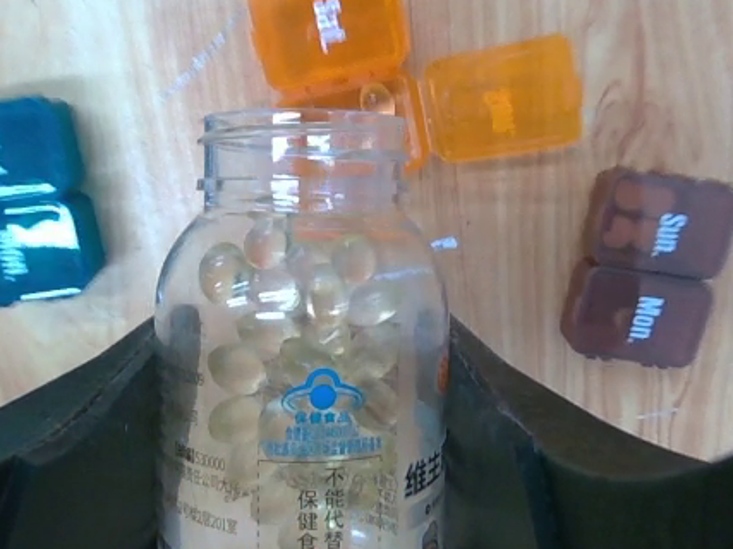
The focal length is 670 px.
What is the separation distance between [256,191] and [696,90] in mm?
163

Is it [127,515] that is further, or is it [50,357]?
[50,357]

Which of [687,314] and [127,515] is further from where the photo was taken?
[687,314]

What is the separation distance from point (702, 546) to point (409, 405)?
60mm

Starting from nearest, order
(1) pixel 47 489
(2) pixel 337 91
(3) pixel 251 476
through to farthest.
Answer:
(1) pixel 47 489
(3) pixel 251 476
(2) pixel 337 91

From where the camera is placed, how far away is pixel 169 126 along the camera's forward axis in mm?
200

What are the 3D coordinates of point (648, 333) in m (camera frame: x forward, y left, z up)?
(0.203, -0.084, -0.017)

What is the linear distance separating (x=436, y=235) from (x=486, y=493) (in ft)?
0.43

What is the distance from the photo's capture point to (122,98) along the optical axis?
19.6 centimetres

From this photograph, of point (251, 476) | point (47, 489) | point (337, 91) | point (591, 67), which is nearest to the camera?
point (47, 489)

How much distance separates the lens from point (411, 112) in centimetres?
18.1

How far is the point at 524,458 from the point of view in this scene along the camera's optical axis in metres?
0.07

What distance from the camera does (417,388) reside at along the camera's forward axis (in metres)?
0.10

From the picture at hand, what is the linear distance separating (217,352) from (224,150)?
0.102ft

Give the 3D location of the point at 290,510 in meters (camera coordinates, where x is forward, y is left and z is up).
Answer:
(0.097, 0.011, -0.034)

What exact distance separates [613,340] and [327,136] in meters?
0.14

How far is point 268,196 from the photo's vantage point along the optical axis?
0.333ft

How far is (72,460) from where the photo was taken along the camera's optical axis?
3.12 inches

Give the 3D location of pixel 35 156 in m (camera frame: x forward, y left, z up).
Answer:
(0.178, 0.091, 0.032)

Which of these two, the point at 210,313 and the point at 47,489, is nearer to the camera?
the point at 47,489

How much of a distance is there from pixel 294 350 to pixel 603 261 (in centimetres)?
12.8

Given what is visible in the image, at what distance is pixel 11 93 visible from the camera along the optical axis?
0.636 feet

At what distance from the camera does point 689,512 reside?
4.6cm
